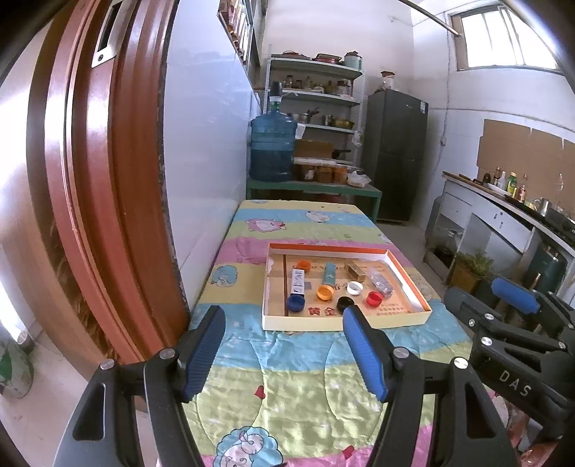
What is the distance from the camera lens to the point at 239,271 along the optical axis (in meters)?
0.45

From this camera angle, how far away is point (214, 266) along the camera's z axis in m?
0.47

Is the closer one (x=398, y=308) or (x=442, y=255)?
(x=398, y=308)

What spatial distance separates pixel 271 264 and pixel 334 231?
0.28 m

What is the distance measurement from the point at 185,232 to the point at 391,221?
8.082 ft

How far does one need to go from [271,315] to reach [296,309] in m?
0.04

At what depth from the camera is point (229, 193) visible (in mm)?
667

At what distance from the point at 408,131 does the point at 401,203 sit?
825 millimetres

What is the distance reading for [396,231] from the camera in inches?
83.14

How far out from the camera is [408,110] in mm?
1637

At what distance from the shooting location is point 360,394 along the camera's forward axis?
9.00 inches

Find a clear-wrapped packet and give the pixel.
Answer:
(382,284)

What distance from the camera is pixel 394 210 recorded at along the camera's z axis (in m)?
2.23

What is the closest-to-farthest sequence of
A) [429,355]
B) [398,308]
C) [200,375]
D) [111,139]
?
[200,375] < [111,139] < [429,355] < [398,308]

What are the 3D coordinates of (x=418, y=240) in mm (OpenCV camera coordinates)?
(1360, -101, 1952)

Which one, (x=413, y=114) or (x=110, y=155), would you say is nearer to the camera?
(x=110, y=155)

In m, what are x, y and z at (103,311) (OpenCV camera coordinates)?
(-0.254, 0.086, 0.223)

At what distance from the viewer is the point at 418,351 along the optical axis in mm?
283
